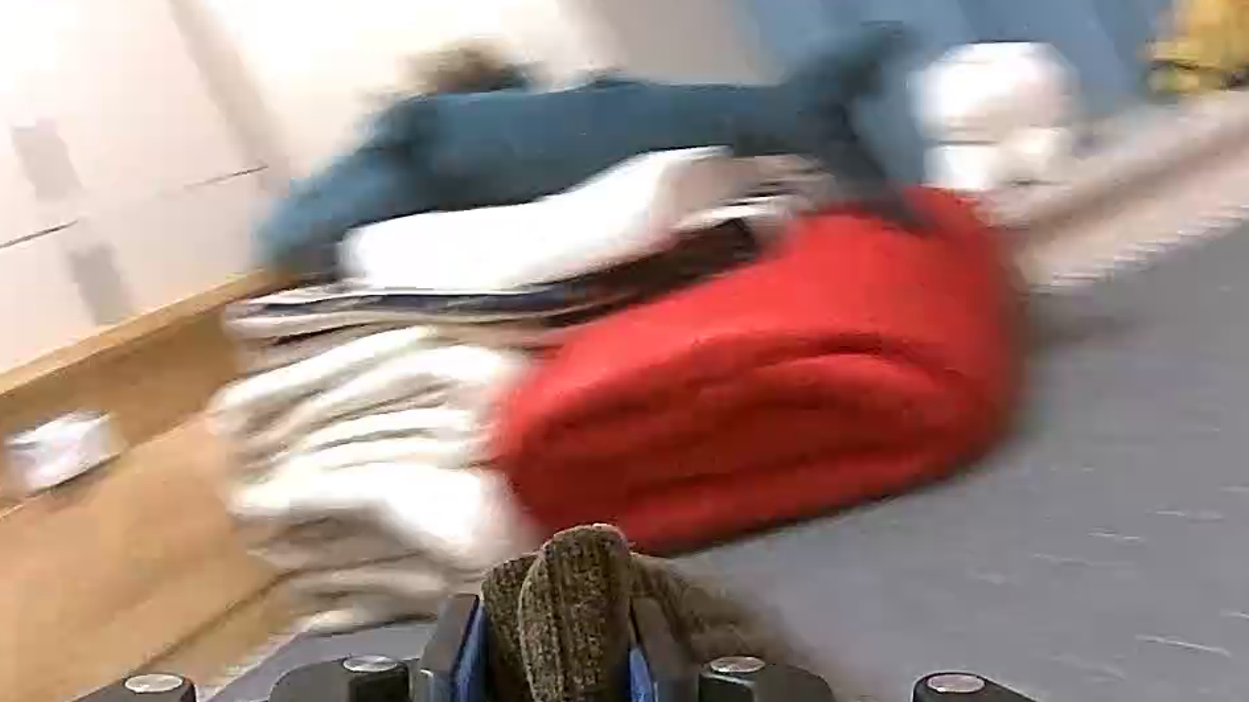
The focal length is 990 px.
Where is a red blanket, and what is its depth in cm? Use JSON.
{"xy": [854, 362], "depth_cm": 91.2}
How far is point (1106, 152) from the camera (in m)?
1.238
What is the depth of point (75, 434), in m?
1.436
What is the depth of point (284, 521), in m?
1.458
